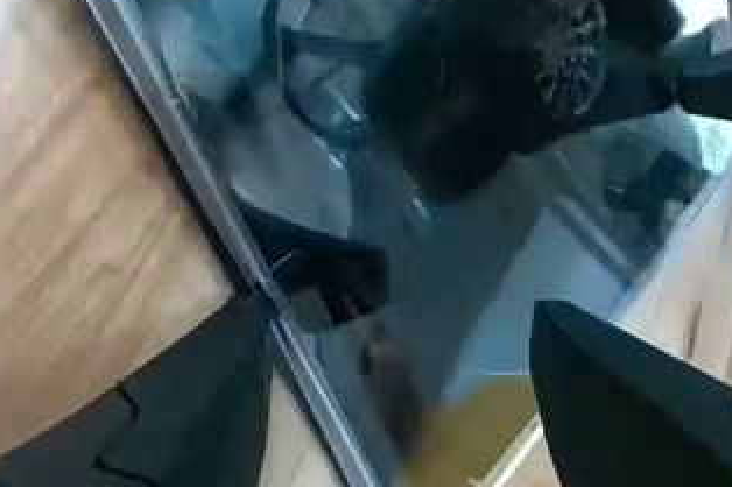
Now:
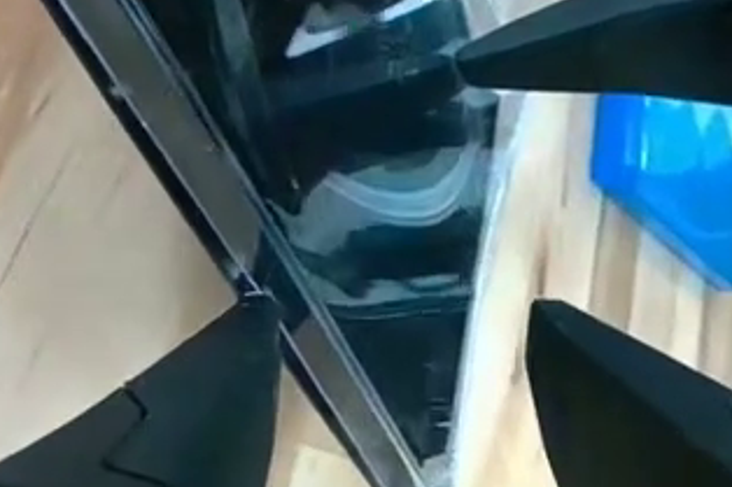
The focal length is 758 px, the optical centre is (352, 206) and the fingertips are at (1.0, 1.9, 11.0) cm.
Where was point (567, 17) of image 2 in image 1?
out of view
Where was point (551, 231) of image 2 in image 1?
[705, 289]
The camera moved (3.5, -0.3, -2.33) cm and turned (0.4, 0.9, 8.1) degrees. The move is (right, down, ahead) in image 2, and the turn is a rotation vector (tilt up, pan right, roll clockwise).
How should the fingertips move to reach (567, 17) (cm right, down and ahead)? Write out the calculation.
In image 1: out of view, so can't triangulate
Depth: about 16.2 cm
Right of the camera = (x - centre x) * depth / focal length = (567 - 352) * 16.2 / 758 = 4.6 cm
Down from the camera = (y - centre y) * depth / focal length = (17 - 206) * 16.2 / 758 = -4.0 cm
From the fingertips = (right, down, depth) - fingertips = (4.6, -4.0, 16.2) - (1.0, 1.9, 11.0) = (3.6, -5.9, 5.2) cm
Between the fingers? no
